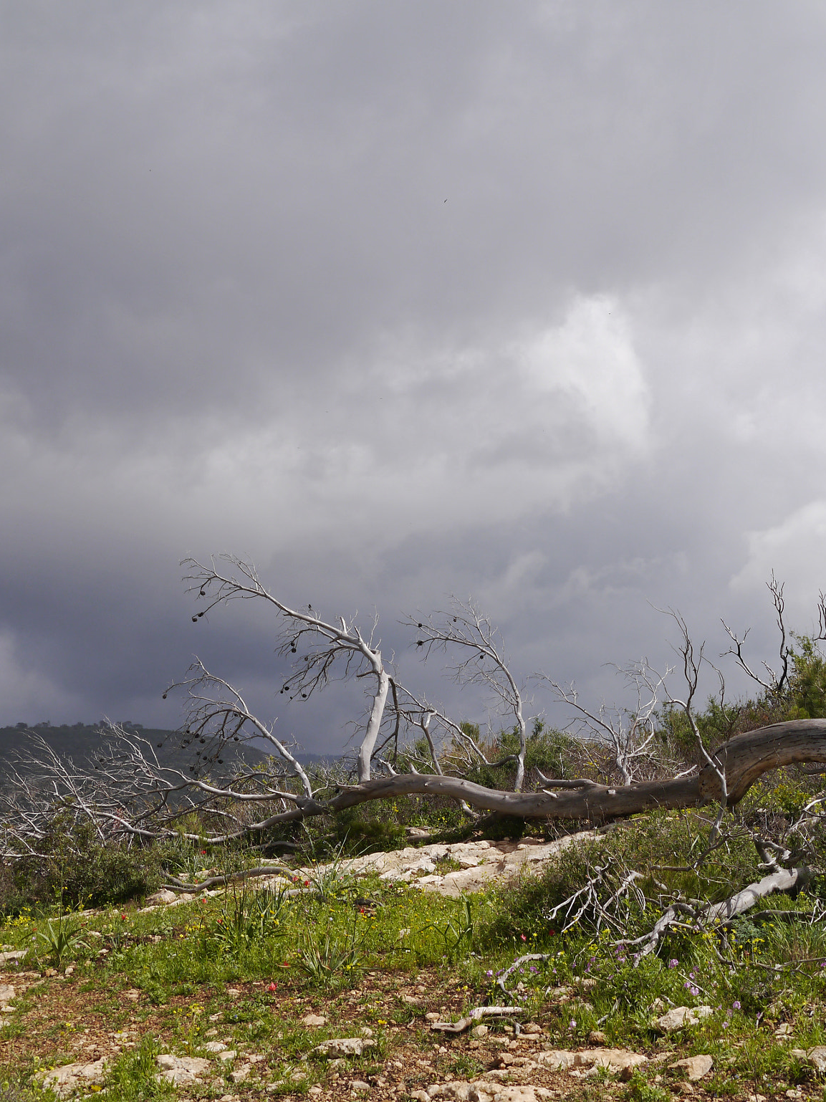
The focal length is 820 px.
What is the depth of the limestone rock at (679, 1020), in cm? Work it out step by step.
Edge pixels: (654, 1027), (710, 1007)
Actual size: about 36.9 cm
Apparent size = sqrt((710 - 654)^2 + (1027 - 1007)^2) = 59 px
Distance from the camera = focal length * actual size / apparent size = 820 * 36.9 / 59 = 512.8 cm
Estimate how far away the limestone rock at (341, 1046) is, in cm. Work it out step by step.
Edge pixels: (314, 1049), (376, 1044)
Actual size: about 38.6 cm
Apparent size = sqrt((376 - 314)^2 + (1049 - 1044)^2) = 62 px
Distance from the camera = focal length * actual size / apparent size = 820 * 38.6 / 62 = 510.5 cm
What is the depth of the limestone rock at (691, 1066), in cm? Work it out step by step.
Edge pixels: (669, 1070), (713, 1059)
Actual size: about 24.4 cm
Apparent size = sqrt((713 - 669)^2 + (1070 - 1059)^2) = 45 px
Distance from the camera = focal length * actual size / apparent size = 820 * 24.4 / 45 = 444.6 cm
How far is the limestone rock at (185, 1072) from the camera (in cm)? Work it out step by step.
Edge pixels: (156, 1061), (209, 1067)
Actual size: about 32.9 cm
Apparent size = sqrt((209 - 156)^2 + (1067 - 1061)^2) = 53 px
Distance from the camera = focal length * actual size / apparent size = 820 * 32.9 / 53 = 509.0 cm
